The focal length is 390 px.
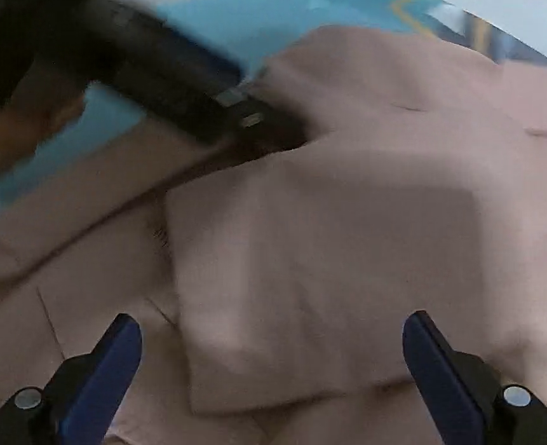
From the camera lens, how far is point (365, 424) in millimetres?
131

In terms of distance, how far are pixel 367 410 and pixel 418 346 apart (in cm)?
5.1

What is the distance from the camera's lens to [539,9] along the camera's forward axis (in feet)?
0.911

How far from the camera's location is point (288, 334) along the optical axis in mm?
153

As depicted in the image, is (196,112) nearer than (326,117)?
Yes

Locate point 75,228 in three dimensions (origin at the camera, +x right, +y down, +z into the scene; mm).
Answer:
(-97, 3, 177)

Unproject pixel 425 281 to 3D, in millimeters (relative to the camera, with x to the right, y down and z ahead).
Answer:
(68, 26, 165)

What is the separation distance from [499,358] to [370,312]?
64 millimetres

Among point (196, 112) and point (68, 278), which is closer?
point (196, 112)

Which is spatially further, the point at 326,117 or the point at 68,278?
the point at 326,117

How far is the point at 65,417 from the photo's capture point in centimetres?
6.4

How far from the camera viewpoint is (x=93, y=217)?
0.182 m

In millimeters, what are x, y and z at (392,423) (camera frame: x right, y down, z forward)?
(45, 76, 130)

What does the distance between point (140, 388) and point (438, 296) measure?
5.12 inches

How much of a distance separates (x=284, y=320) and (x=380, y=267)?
0.048m

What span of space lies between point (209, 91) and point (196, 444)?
123 millimetres

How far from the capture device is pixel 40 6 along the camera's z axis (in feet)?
0.309

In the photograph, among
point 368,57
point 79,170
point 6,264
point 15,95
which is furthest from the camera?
point 368,57

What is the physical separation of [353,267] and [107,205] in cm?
12.3

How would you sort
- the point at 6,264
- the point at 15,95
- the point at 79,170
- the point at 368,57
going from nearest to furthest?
the point at 15,95
the point at 6,264
the point at 79,170
the point at 368,57

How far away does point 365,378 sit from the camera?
143 millimetres

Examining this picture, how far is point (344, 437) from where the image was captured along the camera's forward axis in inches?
5.02

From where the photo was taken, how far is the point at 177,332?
15.1 cm
